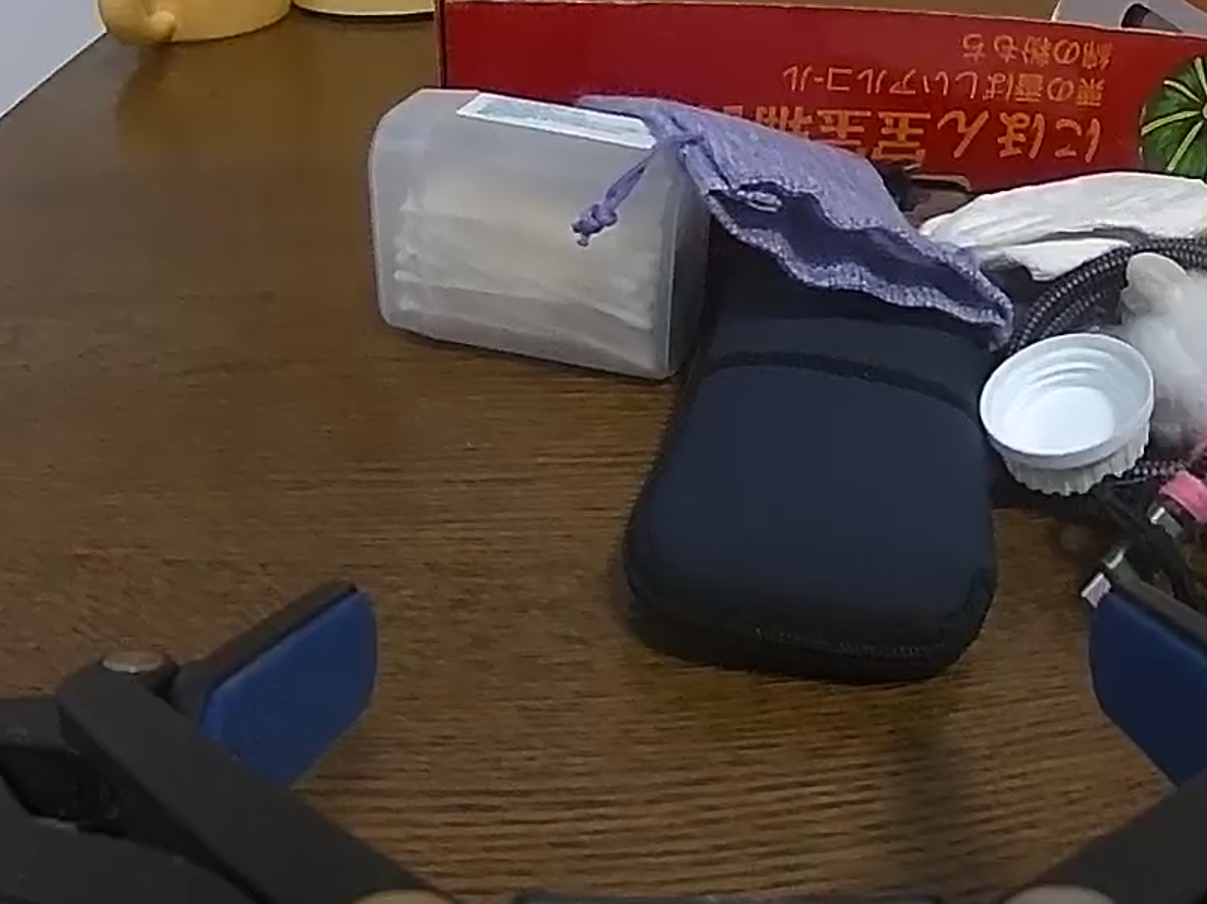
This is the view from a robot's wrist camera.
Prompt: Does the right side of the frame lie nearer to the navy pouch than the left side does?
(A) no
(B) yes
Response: (B) yes

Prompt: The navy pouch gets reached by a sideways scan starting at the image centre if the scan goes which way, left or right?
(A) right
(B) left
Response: (A) right

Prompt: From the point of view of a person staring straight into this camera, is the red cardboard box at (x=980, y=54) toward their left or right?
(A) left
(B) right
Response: (A) left

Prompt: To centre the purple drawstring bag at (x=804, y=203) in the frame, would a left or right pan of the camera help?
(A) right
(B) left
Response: (A) right

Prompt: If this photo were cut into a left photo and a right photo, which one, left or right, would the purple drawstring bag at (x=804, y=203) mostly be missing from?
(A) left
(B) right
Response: (A) left

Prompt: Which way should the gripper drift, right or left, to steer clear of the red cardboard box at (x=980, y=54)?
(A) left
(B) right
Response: (A) left

